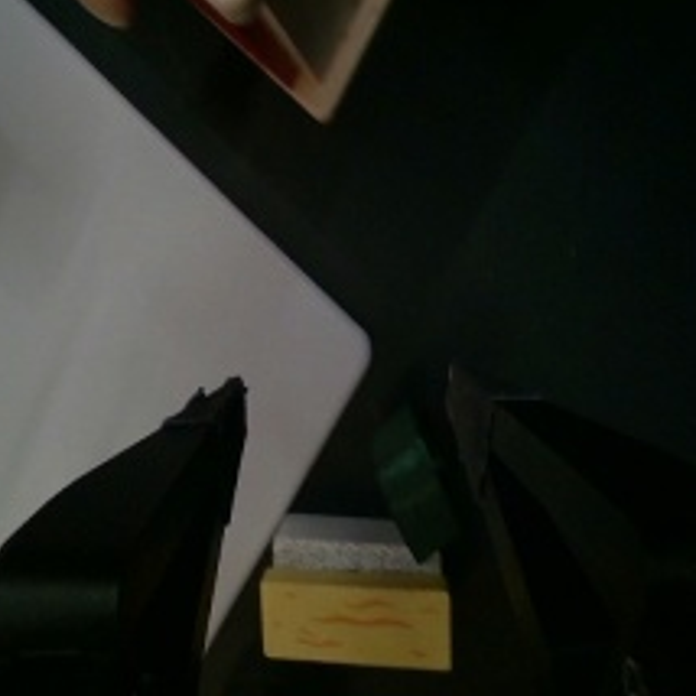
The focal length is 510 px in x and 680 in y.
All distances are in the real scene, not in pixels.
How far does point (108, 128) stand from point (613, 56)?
19.2 cm

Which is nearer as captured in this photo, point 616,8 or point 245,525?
point 616,8

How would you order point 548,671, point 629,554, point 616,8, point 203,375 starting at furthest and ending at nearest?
1. point 203,375
2. point 616,8
3. point 548,671
4. point 629,554

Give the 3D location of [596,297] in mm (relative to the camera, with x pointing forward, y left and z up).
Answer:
(184, -88, 13)

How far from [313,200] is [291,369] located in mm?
51

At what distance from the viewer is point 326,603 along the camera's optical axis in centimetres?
19.8

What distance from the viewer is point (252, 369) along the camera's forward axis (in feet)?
0.679

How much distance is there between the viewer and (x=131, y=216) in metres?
0.209

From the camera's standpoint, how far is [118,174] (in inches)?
8.19

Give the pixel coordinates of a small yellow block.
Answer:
(359, 613)

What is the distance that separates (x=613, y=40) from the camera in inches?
6.85

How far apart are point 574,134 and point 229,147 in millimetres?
127

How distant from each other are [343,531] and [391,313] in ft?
0.222

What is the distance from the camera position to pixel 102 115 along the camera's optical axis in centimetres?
20.7

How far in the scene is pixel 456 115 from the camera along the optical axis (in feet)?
0.606

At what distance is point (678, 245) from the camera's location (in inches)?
7.02

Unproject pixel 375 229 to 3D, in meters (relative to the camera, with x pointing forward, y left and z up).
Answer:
(0.194, -0.010, 0.034)

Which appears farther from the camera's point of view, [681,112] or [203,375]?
[203,375]
